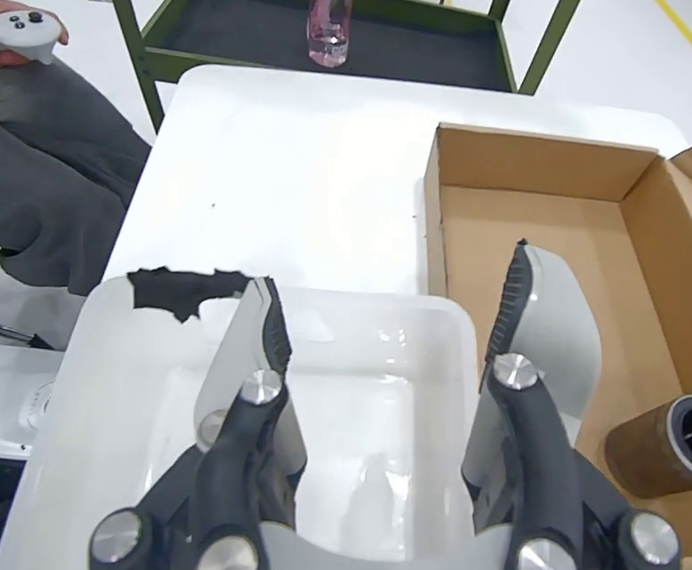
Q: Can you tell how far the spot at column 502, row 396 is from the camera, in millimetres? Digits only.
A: 82
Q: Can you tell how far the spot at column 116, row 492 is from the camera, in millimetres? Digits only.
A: 269
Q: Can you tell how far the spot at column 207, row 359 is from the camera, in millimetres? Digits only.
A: 308
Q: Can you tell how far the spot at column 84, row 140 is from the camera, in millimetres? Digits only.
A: 612
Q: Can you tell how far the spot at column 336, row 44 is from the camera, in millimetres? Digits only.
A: 803
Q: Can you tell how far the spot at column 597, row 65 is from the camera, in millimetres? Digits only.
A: 1686
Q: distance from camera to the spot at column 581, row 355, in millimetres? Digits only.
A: 90
